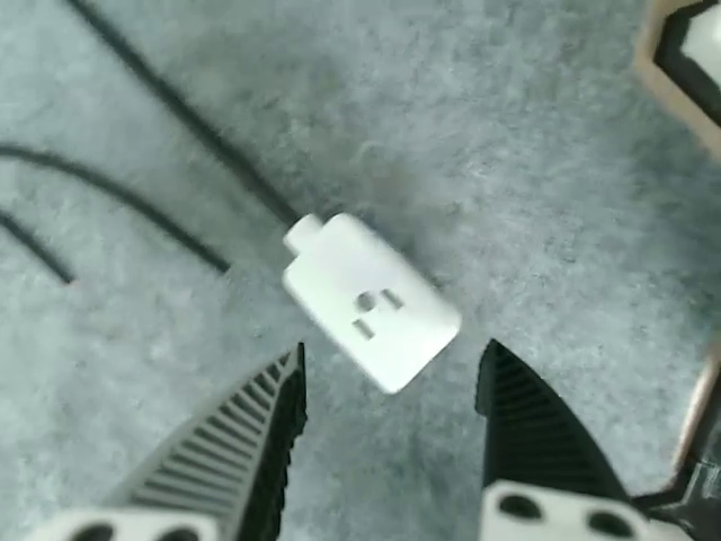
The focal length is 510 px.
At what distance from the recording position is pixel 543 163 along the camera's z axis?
0.158 metres

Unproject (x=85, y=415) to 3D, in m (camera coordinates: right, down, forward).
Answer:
(-0.105, 0.055, 0.195)

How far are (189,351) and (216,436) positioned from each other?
0.326ft

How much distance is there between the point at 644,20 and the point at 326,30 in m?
0.094

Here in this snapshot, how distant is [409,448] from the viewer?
0.181 meters

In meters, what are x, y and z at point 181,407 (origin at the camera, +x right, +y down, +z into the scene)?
(-0.066, 0.050, 0.189)

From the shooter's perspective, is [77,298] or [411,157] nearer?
[411,157]

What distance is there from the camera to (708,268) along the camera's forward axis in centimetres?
15.7

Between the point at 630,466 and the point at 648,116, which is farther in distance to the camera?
the point at 630,466

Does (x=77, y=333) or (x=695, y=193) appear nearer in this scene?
(x=695, y=193)

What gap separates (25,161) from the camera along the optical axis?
0.180 meters

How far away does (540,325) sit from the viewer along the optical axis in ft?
0.548

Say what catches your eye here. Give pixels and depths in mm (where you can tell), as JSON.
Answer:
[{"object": "grey carpet", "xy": [541, 135], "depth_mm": 157}, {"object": "white socket", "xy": [372, 302]}]

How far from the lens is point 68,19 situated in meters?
0.170

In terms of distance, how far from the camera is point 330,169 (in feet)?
0.548

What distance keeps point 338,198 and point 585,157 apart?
78 millimetres

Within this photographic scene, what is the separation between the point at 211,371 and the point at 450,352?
3.39 inches

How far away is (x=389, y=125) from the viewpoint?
0.162 m
